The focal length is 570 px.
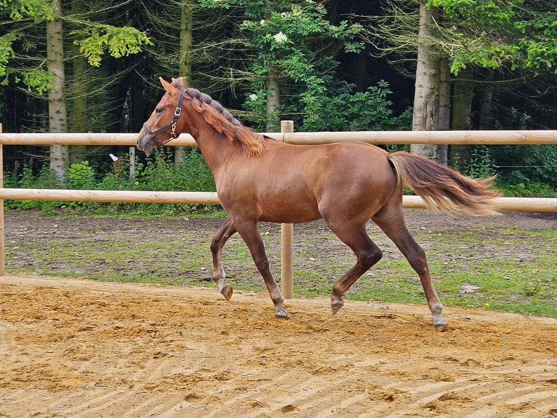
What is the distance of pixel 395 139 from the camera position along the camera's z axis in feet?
16.4

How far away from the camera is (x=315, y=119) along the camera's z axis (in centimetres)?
1263

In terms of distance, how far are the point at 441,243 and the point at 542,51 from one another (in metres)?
4.64

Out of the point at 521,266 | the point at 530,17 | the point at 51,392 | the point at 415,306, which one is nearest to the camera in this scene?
the point at 51,392

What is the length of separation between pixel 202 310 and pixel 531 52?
7703mm

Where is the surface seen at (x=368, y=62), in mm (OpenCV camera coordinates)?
(2528, -4116, 15984)

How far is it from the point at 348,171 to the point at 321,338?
1280 millimetres

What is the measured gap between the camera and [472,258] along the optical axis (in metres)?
7.02

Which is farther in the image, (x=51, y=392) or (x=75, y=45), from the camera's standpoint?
(x=75, y=45)

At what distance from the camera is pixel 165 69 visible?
48.9ft

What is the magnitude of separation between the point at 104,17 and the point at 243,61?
376 centimetres

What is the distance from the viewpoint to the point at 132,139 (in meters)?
5.75

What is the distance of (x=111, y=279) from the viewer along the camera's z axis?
21.1 ft

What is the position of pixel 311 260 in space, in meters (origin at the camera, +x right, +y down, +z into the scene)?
(0.41, 0.65, 7.07)

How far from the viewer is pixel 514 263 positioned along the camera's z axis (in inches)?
263

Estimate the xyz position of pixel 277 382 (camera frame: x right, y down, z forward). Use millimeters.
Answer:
(-5, 1043, 3412)

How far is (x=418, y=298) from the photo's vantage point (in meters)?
5.61

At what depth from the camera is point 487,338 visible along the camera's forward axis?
424 centimetres

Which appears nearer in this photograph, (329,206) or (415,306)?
(329,206)

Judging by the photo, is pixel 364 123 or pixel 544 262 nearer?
pixel 544 262

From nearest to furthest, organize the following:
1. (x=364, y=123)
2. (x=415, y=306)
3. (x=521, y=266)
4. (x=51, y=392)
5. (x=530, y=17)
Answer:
(x=51, y=392) → (x=415, y=306) → (x=521, y=266) → (x=530, y=17) → (x=364, y=123)

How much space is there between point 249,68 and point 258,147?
869cm

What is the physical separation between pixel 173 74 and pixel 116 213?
14.6ft
